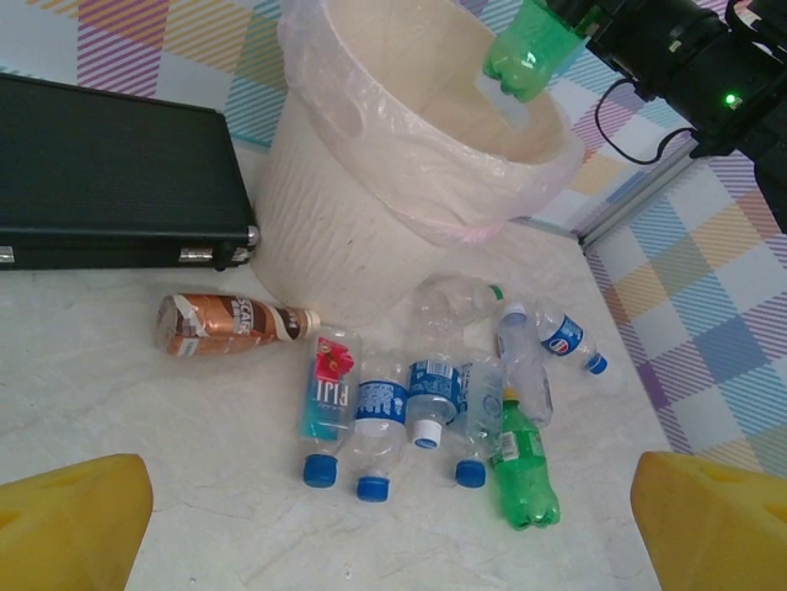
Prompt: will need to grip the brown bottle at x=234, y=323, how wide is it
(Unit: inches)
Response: 2.1 inches

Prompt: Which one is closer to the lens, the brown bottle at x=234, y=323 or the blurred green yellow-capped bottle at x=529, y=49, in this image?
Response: the blurred green yellow-capped bottle

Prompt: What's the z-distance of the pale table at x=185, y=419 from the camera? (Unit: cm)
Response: 44.6 centimeters

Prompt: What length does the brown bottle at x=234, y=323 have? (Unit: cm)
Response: 16.4 centimeters

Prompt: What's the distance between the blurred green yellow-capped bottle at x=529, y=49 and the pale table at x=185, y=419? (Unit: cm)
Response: 44.3 centimeters

